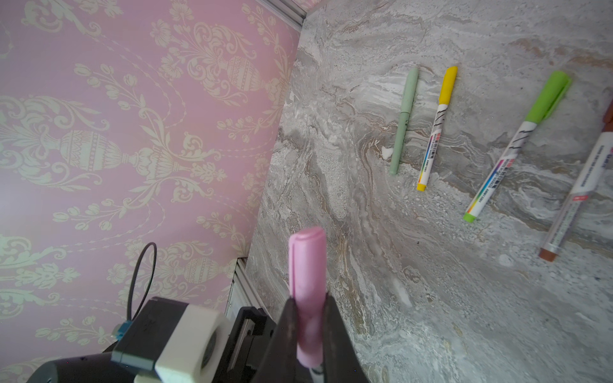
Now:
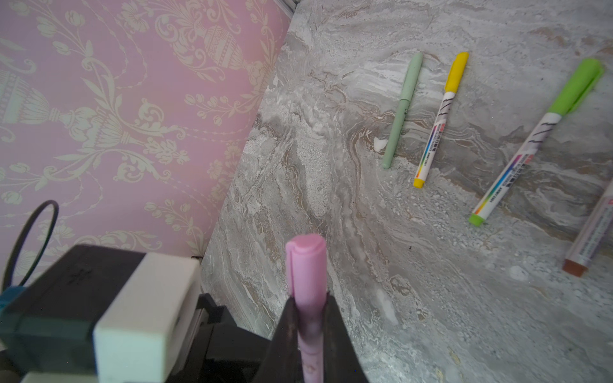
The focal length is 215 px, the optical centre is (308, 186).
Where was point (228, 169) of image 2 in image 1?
[259, 179]
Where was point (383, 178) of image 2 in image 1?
[391, 183]
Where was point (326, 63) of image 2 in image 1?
[335, 78]
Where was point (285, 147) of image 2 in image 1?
[307, 158]
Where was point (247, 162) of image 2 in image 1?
[275, 173]
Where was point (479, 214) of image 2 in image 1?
[470, 212]
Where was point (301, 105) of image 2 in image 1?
[317, 118]
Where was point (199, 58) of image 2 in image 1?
[225, 88]
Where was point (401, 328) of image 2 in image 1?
[414, 309]
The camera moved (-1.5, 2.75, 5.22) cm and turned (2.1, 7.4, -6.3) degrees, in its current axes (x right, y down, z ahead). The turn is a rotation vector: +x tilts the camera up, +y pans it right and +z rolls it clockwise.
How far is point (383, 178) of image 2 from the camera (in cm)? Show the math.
Same point in image 1: (391, 183)
Lens distortion: small
Without the rotation = (391, 183) rotated by (-2.1, -7.4, 6.3) degrees = (360, 198)
Parallax in x = 360 - 383 = -23 px
Pixels from centre = 360 - 308 = 52 px
Depth = (focal length * move right - pixels from centre * move ahead) / parallax = (215 * (-1.5) - 52 * 5.22) / (-23) = (-322.5 - 271.44) / (-23) = -593.94 / (-23) = 25.8 cm
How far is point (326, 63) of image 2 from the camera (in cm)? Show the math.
Same point in image 1: (335, 78)
Lens distortion: small, but non-square pixels can throw off triangulation
Depth by eye ~ 40.6 cm
